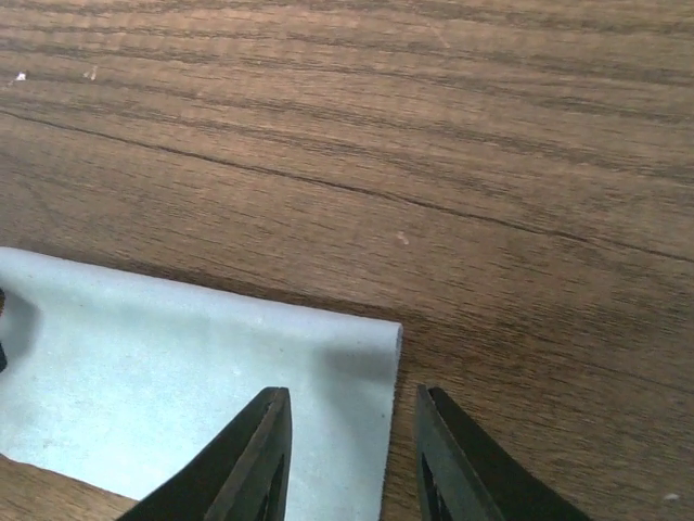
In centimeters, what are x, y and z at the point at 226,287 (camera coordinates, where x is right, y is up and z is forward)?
(-3.7, -0.8, 13.0)

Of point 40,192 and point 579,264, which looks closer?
point 579,264

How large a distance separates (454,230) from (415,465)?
2.46 inches

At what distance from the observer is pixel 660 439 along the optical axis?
9.7 cm

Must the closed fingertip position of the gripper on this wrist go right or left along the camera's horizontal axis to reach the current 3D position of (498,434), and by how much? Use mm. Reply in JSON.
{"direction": "right", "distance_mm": 37}

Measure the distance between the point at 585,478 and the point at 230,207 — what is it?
0.396 feet

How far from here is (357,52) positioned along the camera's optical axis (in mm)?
132

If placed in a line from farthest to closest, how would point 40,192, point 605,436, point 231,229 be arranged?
1. point 40,192
2. point 231,229
3. point 605,436

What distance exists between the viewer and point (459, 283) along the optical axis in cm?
11.4

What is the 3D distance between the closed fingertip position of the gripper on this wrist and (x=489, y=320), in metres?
0.043

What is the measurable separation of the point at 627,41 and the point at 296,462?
0.475ft

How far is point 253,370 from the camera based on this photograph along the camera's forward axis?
0.391ft

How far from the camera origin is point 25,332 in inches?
5.61

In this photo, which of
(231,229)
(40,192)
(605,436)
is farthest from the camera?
(40,192)

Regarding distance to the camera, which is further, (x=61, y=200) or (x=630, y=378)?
(x=61, y=200)

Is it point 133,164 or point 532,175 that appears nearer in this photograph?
point 532,175

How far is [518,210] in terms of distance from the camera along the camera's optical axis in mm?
113

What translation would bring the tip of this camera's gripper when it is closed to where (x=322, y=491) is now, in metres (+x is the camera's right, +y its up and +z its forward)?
(-0.008, -0.027, 0.017)

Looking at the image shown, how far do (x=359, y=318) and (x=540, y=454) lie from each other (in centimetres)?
5.5

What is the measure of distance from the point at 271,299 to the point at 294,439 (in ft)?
0.130

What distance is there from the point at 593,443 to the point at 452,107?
9.5cm

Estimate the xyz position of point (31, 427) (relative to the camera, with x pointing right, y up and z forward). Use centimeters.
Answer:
(-10.2, -5.4, 13.6)

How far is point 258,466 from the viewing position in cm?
7.2

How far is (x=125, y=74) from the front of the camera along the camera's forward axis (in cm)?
15.3

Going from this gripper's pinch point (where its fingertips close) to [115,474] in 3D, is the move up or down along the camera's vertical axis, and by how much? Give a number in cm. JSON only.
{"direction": "down", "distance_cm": 3.1}

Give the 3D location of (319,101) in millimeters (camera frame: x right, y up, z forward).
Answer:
(-8, 50, 132)

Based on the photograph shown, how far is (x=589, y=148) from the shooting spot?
111 mm
